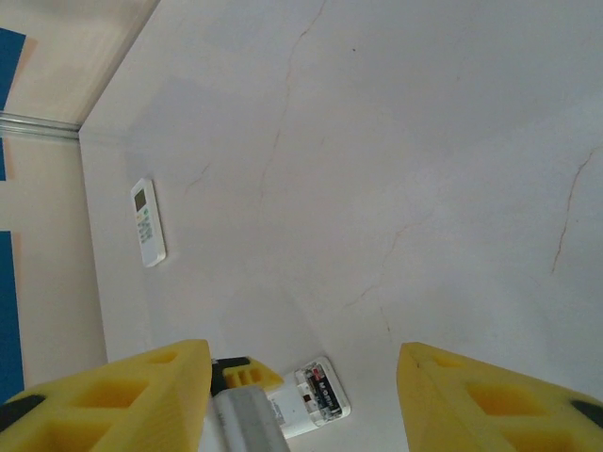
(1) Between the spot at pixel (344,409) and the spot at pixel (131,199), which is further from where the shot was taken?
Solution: The spot at pixel (131,199)
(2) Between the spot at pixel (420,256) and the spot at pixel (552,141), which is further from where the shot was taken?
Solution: The spot at pixel (420,256)
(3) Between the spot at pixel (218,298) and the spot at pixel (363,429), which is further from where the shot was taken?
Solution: The spot at pixel (218,298)
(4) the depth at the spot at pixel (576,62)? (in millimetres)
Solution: 206 millimetres
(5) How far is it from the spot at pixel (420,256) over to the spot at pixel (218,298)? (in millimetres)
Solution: 272 millimetres
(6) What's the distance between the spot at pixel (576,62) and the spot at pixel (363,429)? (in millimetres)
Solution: 303 millimetres
